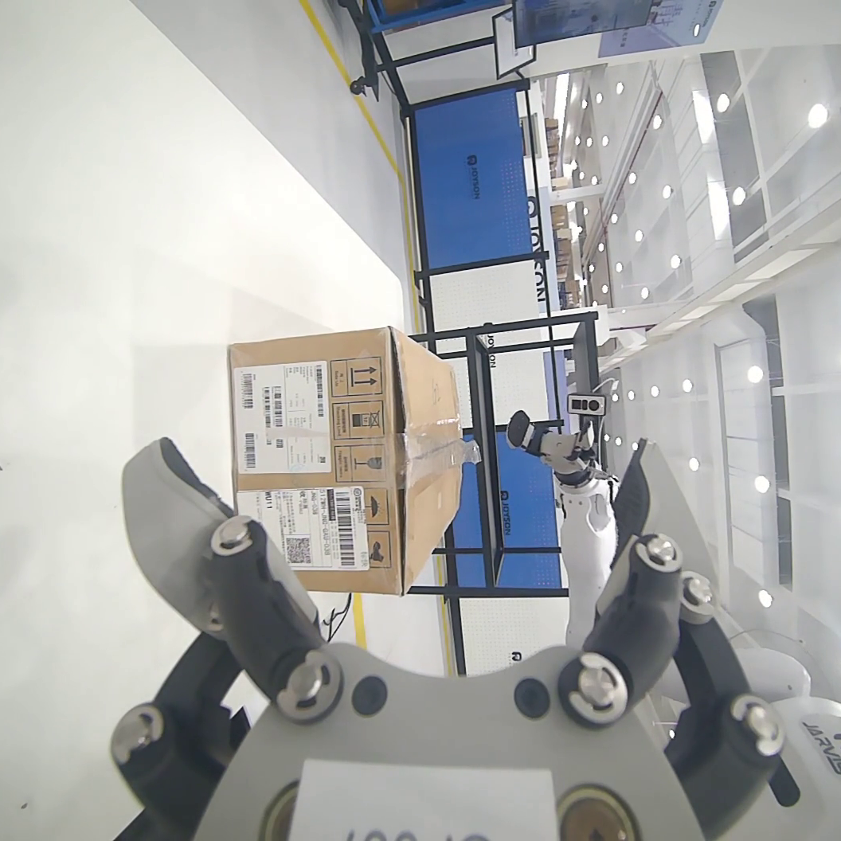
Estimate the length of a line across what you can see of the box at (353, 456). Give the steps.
Physical size: about 23.1 cm
Edges: (341, 333), (367, 592)
Apparent size = sqrt((367 - 341)^2 + (592 - 333)^2) = 260 px
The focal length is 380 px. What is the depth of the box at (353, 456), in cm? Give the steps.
Depth = focal length * physical size / apparent size = 380 * 23.1 / 260 = 33.8 cm
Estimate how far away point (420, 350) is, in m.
0.415
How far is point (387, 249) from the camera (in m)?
2.764
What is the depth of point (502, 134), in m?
3.197
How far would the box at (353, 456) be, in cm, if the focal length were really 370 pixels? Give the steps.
Depth = focal length * physical size / apparent size = 370 * 23.1 / 260 = 32.9 cm
